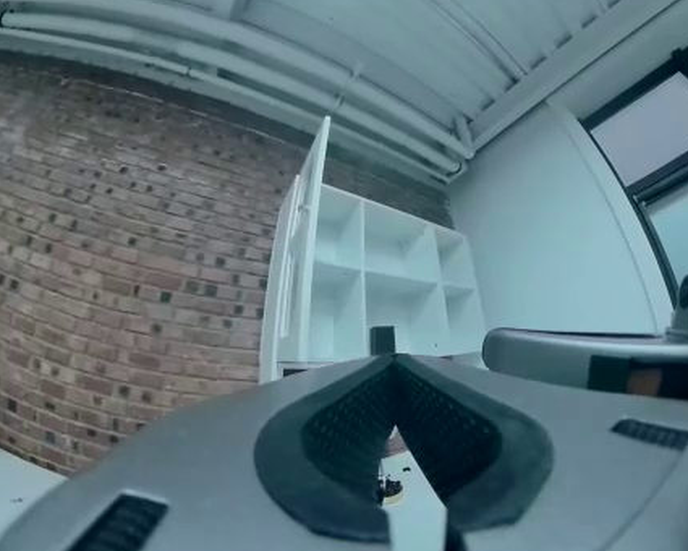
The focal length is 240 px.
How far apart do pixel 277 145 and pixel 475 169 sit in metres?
1.457

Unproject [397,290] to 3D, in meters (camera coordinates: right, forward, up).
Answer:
(0.253, 1.158, -0.077)

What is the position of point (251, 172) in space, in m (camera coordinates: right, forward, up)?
(-0.479, 1.154, 0.501)

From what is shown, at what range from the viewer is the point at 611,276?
29.89 inches

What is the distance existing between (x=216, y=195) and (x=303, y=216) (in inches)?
27.62

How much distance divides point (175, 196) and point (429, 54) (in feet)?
5.386

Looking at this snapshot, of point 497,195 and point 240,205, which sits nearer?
point 240,205

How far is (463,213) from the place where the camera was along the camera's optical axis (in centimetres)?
169.0

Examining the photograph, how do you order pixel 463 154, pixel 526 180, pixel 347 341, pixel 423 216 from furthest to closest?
1. pixel 423 216
2. pixel 463 154
3. pixel 526 180
4. pixel 347 341

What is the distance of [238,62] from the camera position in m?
0.935

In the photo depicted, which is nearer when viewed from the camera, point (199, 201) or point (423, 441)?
point (423, 441)

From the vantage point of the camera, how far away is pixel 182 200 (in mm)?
967

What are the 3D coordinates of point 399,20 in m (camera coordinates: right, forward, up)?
(0.252, 0.926, 1.452)

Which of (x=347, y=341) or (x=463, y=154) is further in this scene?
(x=463, y=154)

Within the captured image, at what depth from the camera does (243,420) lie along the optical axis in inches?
2.61

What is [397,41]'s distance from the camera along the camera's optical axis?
105.0 centimetres

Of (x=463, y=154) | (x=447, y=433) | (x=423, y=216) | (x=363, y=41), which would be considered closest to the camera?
(x=447, y=433)

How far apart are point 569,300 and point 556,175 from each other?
2.436 feet

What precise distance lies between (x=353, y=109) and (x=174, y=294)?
4.086 feet

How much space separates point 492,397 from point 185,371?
1.025m

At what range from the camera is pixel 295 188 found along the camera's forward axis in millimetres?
874

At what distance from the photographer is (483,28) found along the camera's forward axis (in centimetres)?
84.3

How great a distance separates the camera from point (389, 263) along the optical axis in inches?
50.33
